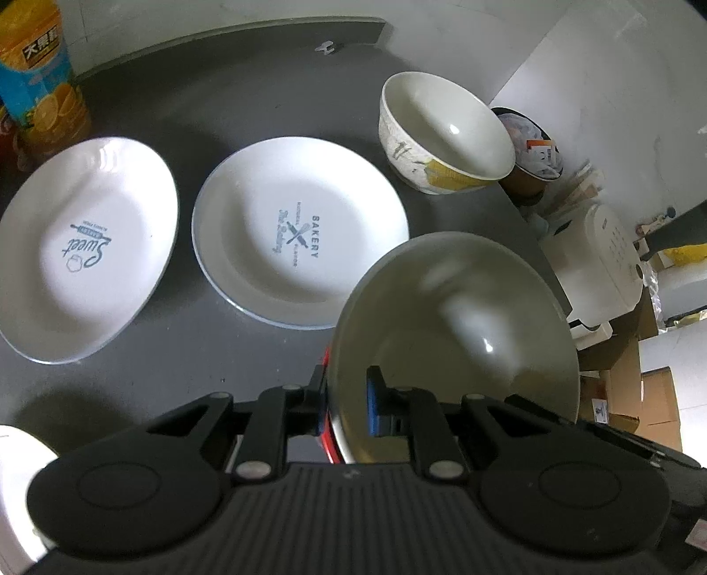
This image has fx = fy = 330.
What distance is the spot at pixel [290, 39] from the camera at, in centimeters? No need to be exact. Somewhere near 33 centimeters.
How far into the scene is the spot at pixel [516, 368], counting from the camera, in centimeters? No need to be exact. The spot at pixel [516, 368] sits about 18 centimeters away.
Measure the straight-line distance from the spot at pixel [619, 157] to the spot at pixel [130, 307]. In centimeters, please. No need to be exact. I'd say 95 centimeters.
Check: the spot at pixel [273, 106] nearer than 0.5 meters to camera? yes
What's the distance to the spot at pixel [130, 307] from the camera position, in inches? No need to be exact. The spot at pixel [130, 307] sits about 8 inches away.
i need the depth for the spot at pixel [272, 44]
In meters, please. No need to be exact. Depth: 0.33 meters.
